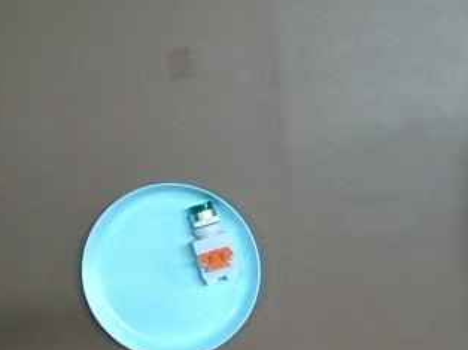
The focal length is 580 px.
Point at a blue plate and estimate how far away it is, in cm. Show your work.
Pixel: (151, 300)
Edge pixels: (82, 271), (260, 271)
Apparent size = 260 - 82 = 178 px
True size: about 18.4 cm
Distance from the camera = focal length * true size / apparent size = 580 * 18.4 / 178 = 60.0 cm
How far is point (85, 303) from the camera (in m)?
0.615
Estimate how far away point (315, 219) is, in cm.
60.5
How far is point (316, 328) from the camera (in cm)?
61.8
